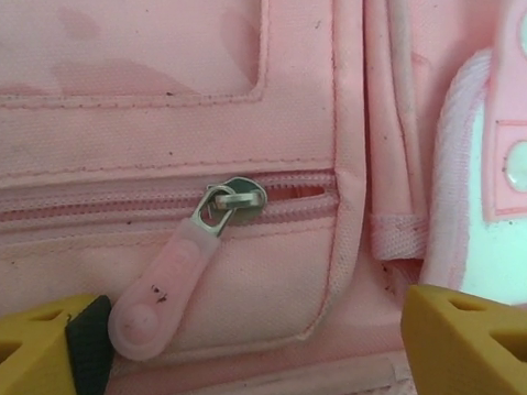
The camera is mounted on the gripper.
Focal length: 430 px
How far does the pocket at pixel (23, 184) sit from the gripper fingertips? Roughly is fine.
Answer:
around 6 centimeters
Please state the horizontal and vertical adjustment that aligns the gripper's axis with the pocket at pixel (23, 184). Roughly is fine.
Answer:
left: 5 centimeters, up: 3 centimeters
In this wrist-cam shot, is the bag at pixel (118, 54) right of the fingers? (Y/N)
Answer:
N
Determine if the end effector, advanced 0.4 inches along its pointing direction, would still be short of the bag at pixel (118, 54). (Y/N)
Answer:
Y
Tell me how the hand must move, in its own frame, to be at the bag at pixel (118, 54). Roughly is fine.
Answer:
left: 3 centimeters, up: 5 centimeters, forward: 3 centimeters
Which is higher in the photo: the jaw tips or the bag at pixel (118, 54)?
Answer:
the bag at pixel (118, 54)
